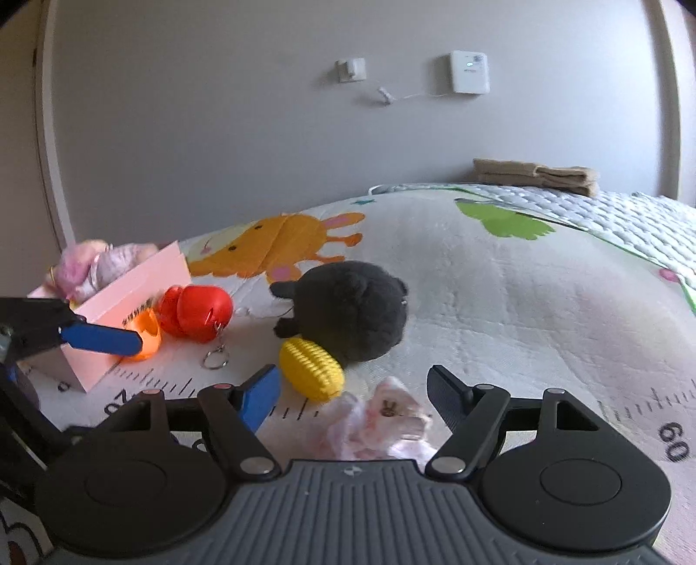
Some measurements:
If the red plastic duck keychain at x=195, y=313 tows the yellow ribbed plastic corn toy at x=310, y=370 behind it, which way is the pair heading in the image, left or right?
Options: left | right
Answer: left
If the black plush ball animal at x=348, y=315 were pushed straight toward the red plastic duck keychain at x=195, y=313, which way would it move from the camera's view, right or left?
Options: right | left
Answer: left
